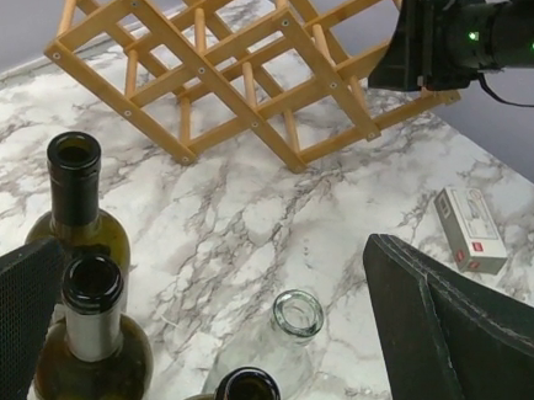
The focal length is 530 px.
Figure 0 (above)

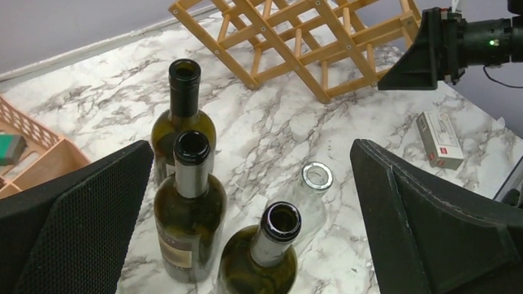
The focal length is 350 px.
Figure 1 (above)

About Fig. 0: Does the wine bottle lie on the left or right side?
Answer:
left
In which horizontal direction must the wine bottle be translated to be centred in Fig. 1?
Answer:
right
